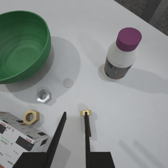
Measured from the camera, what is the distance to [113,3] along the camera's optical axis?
312 mm

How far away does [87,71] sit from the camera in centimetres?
23.6

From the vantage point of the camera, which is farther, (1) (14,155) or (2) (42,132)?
(2) (42,132)

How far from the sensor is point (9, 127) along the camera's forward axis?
15.3cm

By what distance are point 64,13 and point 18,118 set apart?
316 millimetres

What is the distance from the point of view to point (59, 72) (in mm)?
241

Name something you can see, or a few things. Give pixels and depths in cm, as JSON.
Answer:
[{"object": "nut", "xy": [41, 94], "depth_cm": 21.7}, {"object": "bolt", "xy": [89, 113], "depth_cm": 18.6}, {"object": "coin", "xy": [68, 82], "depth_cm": 22.7}, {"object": "bottle", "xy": [122, 54], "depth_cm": 14.4}, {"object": "bowl", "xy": [22, 45], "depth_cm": 27.3}]

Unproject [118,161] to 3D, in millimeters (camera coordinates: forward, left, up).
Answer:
(171, -59, -132)

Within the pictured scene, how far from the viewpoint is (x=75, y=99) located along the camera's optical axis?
0.703ft

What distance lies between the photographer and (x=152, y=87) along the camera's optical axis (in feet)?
0.692

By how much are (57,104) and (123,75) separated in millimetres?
147

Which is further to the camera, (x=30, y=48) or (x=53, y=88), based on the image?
(x=30, y=48)

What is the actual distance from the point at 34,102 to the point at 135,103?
0.214m

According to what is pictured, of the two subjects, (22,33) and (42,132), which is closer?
(42,132)

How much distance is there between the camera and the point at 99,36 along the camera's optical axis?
270 mm

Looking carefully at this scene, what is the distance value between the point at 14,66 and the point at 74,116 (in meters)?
0.197

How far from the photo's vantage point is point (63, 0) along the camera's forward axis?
33.6cm

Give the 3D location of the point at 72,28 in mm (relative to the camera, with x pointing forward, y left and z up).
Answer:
(288, 32, 159)
